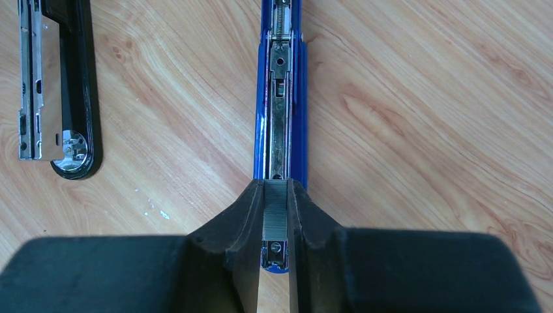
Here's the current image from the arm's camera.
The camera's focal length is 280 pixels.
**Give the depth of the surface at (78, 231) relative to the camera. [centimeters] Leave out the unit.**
20.3

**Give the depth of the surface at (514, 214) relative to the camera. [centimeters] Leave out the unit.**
17.5

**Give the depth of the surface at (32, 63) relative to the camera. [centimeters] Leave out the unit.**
17.6

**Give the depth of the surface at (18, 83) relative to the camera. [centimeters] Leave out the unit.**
21.0

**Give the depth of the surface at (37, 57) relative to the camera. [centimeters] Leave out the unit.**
17.6

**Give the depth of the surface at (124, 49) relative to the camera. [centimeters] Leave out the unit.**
20.2

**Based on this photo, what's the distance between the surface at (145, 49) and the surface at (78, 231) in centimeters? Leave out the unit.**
14.1

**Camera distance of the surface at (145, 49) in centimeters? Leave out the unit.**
20.1

